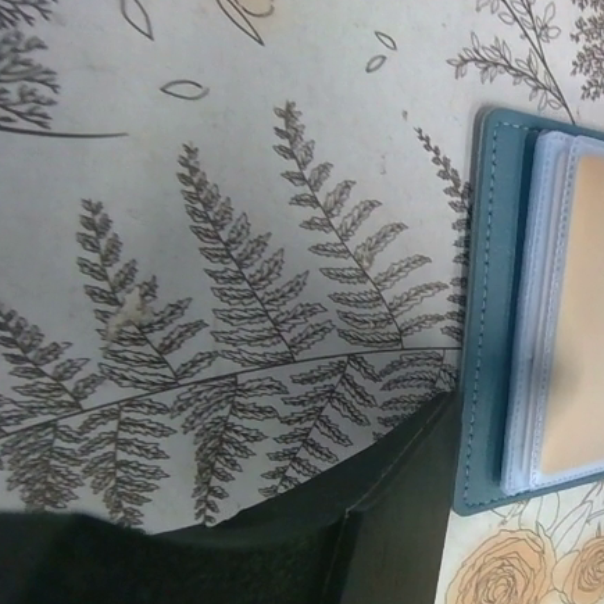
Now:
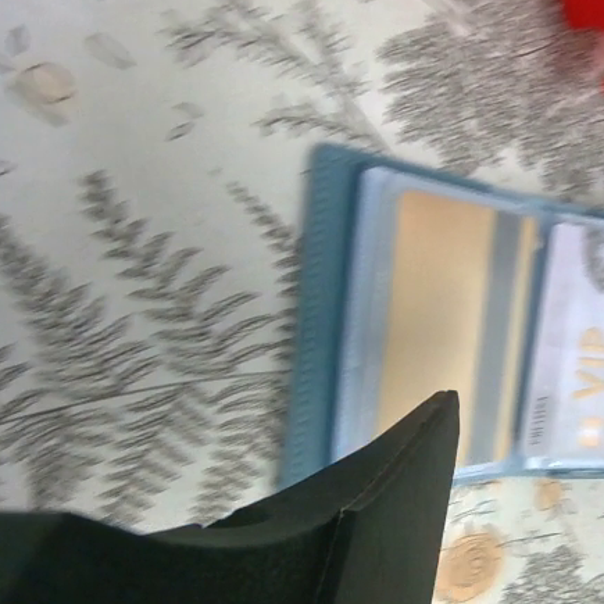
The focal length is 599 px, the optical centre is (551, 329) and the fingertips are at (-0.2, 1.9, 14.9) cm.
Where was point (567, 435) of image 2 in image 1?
out of view
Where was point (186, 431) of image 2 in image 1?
[349, 408]
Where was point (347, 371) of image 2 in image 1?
[520, 355]
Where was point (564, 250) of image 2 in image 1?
out of view
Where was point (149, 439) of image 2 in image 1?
[313, 416]
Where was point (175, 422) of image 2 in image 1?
[339, 398]
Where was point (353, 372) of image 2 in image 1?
[525, 357]
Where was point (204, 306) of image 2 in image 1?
[380, 267]
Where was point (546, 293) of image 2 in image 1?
out of view
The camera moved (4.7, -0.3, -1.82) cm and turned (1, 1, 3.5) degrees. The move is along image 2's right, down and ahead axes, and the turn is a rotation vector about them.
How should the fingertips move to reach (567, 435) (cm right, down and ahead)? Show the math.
Same point in image 1: out of view, so can't triangulate
Depth by eye ≈ 22.2 cm
Right of the camera = (x - centre x) · depth / focal length = (567 - 551) · 22.2 / 599 = 0.6 cm
Down from the camera = (y - centre y) · depth / focal length = (435 - 329) · 22.2 / 599 = 3.9 cm
From the fingertips = (right, down, depth) - fingertips = (0.6, 3.9, 22.2) - (-0.2, 1.9, 14.9) = (0.8, 2.0, 7.3) cm
If I closed now, would that point be between the fingertips? no
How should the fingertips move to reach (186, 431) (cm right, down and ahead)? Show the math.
Same point in image 1: (349, 408)
Lens distortion: small
With the camera's turn undone = (349, 408) rotated by (-1, -1, -3.5) degrees = (342, 432)
Disparity in x = 342 - 186 = 156 px
Pixels from centre = 342 - 551 = -209 px
Depth = (focal length · move right - pixels from centre · move ahead) / disparity = (599 · 4.7 - (-209) · (-1.82)) / 156 = (2815.3 - 380.38) / 156 = 2434.92 / 156 = 15.6 cm
Right of the camera = (x - centre x) · depth / focal length = (186 - 551) · 15.6 / 599 = -9.5 cm
Down from the camera = (y - centre y) · depth / focal length = (431 - 329) · 15.6 / 599 = 2.7 cm
From the fingertips = (right, down, depth) - fingertips = (-9.5, 2.7, 15.6) - (-0.2, 1.9, 14.9) = (-9.3, 0.8, 0.7) cm
If I closed now, would that point be between the fingertips? no
